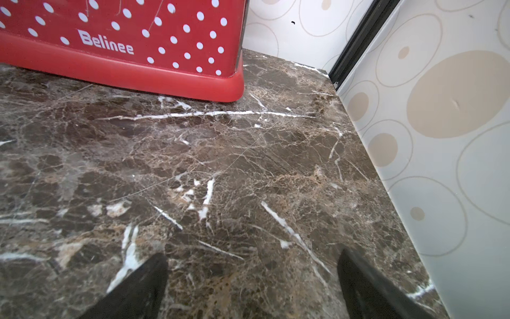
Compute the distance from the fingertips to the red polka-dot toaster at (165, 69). The fingertips are 19.5 cm from the red polka-dot toaster at (165, 69).
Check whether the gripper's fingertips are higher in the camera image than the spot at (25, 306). Yes.
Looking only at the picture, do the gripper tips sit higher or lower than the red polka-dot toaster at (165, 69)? In the picture, the gripper tips appear lower than the red polka-dot toaster at (165, 69).
